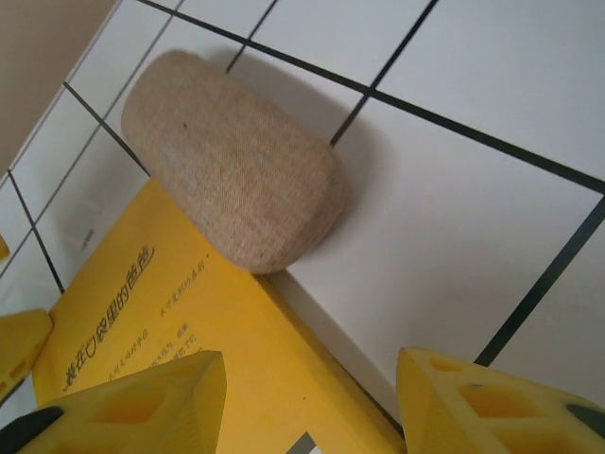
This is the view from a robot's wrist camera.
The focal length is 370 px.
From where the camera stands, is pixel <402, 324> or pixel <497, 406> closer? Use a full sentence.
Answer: Between pixel <497, 406> and pixel <402, 324>, the nearer to the camera turns out to be pixel <497, 406>.
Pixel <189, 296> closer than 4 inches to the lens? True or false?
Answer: false
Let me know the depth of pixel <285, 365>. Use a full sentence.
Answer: In this image, the depth of pixel <285, 365> is roughly 5.3 inches.
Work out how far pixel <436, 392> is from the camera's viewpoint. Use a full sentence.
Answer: The distance between the camera and pixel <436, 392> comes out to 2.6 inches.
